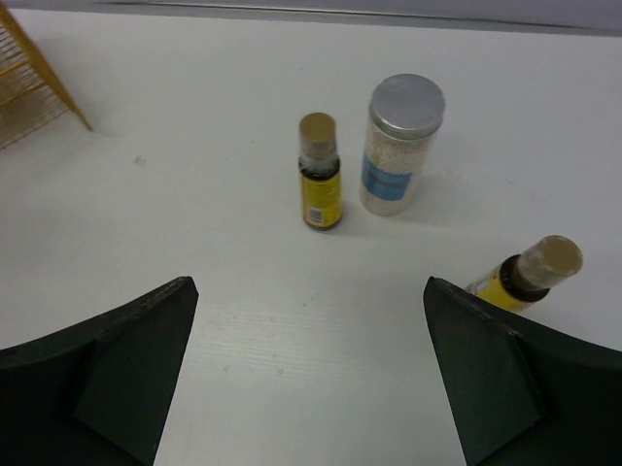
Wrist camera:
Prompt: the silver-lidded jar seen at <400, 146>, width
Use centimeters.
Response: That'd be about 5 centimeters.

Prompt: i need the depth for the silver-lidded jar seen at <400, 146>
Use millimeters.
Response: About 301 millimeters.

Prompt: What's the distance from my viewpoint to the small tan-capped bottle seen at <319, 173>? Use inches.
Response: Looks like 12 inches.

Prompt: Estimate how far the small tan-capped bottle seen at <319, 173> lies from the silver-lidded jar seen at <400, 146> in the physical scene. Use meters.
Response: Around 0.07 meters, point to point.

